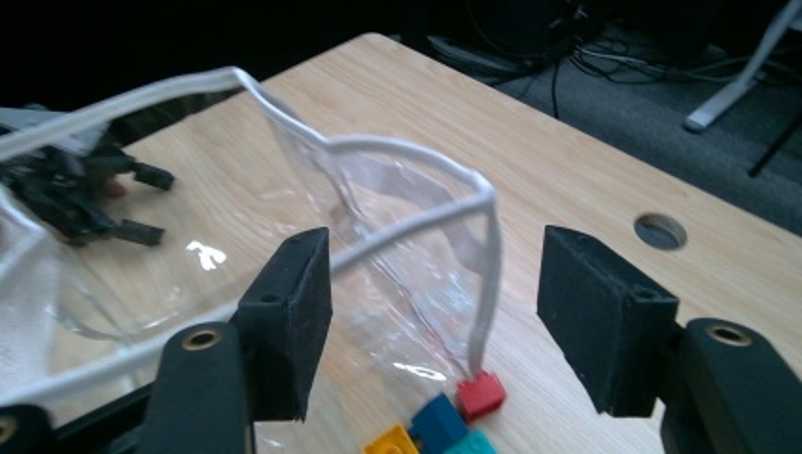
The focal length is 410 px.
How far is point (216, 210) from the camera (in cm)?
45.8
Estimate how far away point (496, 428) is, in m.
0.304
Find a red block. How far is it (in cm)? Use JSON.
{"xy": [479, 392], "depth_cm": 29.2}
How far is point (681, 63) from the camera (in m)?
1.658
